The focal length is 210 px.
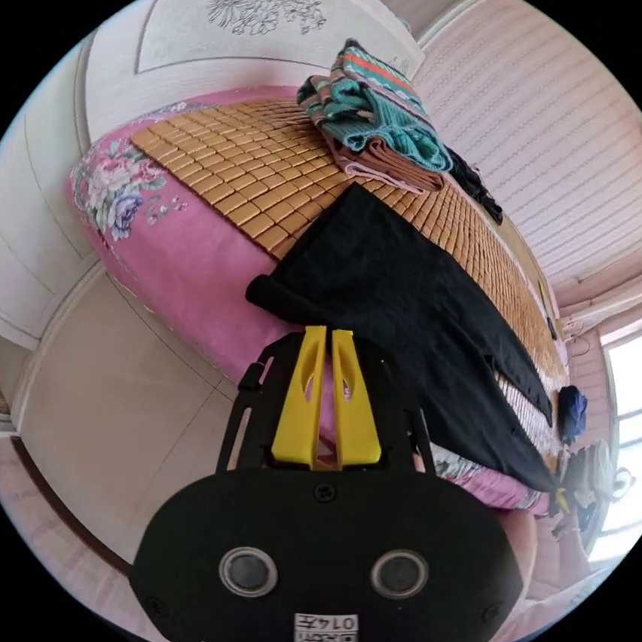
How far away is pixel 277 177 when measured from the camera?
0.999 feet

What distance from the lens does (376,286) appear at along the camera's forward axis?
11.71 inches

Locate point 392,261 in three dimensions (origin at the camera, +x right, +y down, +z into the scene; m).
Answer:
(0.117, -0.100, 0.331)

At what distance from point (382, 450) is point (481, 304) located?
52.0 cm

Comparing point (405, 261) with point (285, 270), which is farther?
point (405, 261)

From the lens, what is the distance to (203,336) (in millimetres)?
226

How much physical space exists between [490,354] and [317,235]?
0.428m

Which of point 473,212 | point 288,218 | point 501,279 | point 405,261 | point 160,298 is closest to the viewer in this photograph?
point 160,298

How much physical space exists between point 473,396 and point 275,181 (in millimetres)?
505

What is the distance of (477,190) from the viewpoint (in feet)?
2.645

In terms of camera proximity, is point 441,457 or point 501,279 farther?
point 501,279

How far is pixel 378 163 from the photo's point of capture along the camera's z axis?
0.369 meters

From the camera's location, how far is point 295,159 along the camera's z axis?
0.341 meters

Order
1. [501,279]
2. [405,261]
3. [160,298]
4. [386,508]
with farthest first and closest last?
[501,279]
[405,261]
[160,298]
[386,508]

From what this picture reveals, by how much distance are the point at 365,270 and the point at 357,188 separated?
19.3cm

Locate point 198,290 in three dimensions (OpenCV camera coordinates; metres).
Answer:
(-0.141, -0.035, 0.221)

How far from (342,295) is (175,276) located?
20.8cm

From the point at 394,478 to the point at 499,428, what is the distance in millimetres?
486

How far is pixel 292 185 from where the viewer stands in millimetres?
311

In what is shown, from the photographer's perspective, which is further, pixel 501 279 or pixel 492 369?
pixel 501 279

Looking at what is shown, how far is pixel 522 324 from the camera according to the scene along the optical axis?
0.577 metres

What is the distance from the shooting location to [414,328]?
30.0cm

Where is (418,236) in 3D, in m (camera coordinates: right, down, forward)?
(0.196, -0.173, 0.382)
